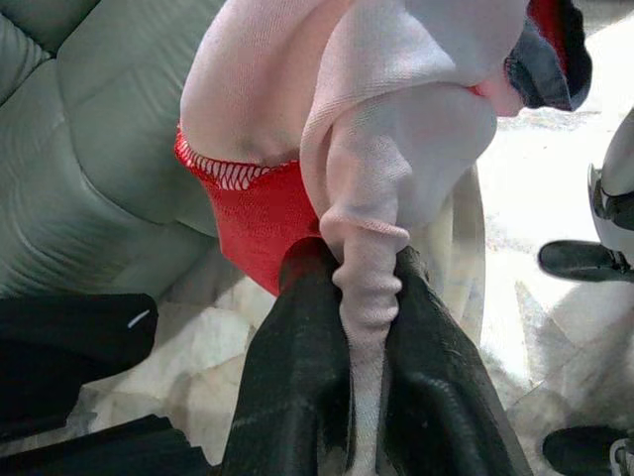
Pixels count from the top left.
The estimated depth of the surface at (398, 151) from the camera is 2.6 inches.
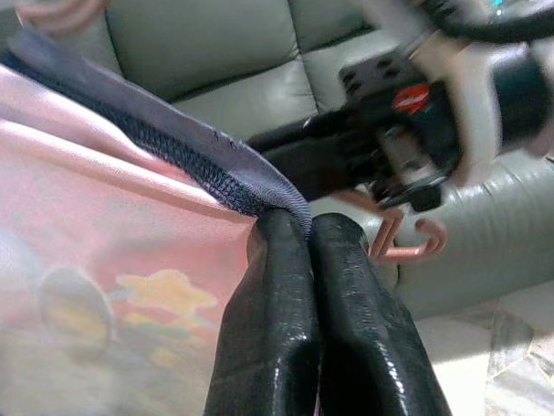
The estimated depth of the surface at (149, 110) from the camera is 3.9 inches.
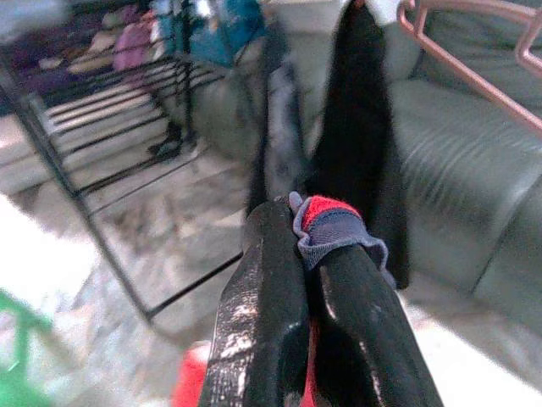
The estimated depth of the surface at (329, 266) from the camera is 2.6 inches.
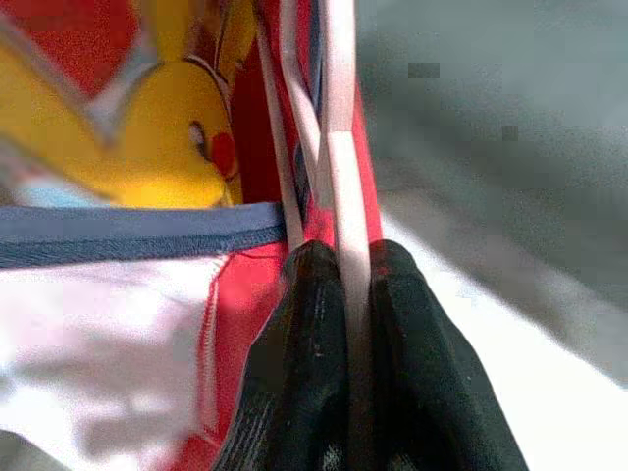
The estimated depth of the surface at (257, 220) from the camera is 5.1 inches.
